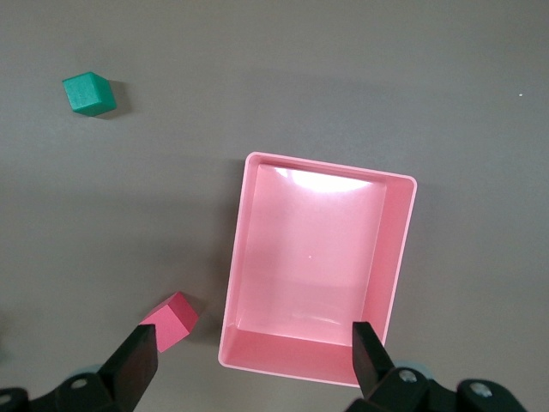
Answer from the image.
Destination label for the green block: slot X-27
**Tell me whether the point at (245, 196) is closer to the camera than the point at (272, 226).**
yep

**Which has the larger depth value, the pink plastic bin at (395, 257) or the point at (491, 275)?**
the point at (491, 275)

**What depth does the camera see the point at (147, 246) at?**
575 mm

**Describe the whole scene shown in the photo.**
An empty pink rectangular bin sits on a plain grey surface, with a pink block to its lower left and a green block at the upper left. Two black gripper fingers reach in from the bottom corners.

**Say the depth of the point at (210, 102).**
545 mm

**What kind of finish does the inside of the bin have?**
Smooth and glossy

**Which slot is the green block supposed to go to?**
The green block should go to slot X-27.

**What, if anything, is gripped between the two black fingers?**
Nothing is gripped

